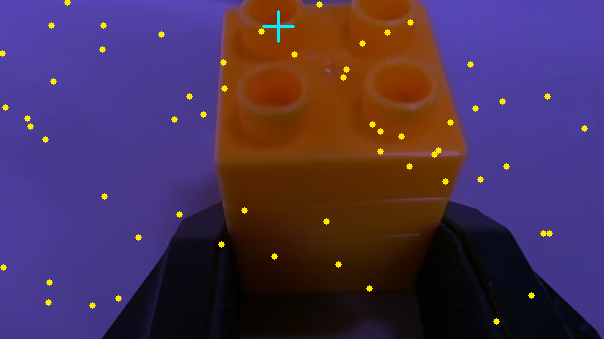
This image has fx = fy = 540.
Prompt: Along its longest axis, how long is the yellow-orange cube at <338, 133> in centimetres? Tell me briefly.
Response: Approximately 5.0 centimeters.

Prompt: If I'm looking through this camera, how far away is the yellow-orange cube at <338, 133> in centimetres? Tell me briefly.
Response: The depth is 7.4 centimeters.

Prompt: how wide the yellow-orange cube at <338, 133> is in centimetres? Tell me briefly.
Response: I'd put it at 3.4 centimeters.

